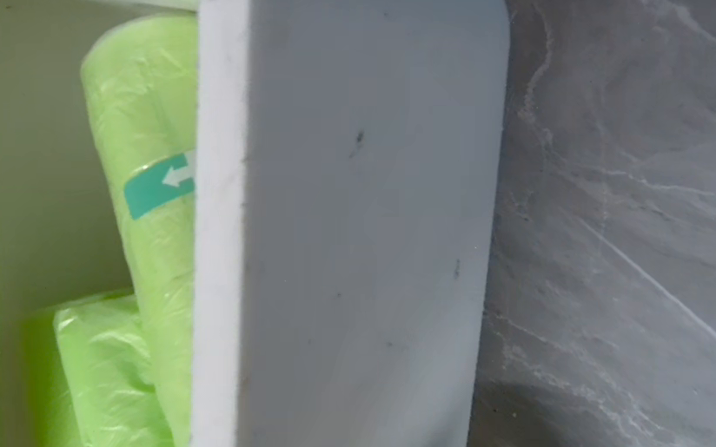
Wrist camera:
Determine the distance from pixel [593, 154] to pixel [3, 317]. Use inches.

It's about 7.7 in.

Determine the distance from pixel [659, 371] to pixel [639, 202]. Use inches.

It's about 2.1 in.

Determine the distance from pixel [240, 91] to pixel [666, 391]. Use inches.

It's about 6.9 in.

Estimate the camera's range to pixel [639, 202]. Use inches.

Depth: 7.4 in.

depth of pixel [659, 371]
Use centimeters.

Roughly 19.0 cm from the viewpoint.

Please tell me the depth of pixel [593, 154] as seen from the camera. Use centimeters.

Maybe 19.9 cm.

